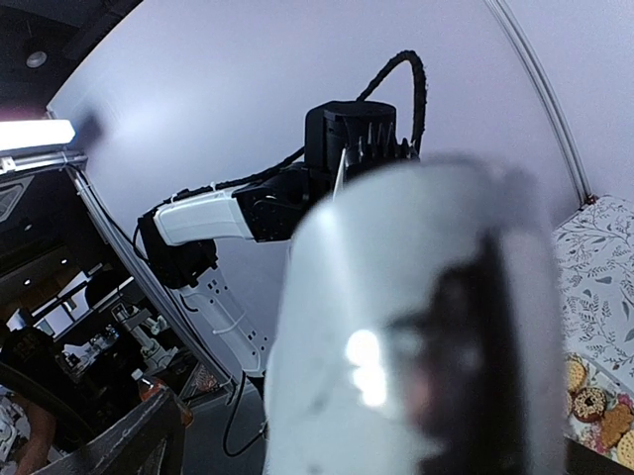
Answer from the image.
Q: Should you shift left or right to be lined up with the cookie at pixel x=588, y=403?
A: right
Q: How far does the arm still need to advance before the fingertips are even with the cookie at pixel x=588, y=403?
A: 0.095 meters
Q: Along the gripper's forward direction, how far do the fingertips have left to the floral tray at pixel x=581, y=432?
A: 0.070 meters
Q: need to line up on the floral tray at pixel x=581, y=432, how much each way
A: right 0.294 meters; down 0.220 meters
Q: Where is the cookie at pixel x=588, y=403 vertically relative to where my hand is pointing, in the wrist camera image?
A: down 0.198 meters
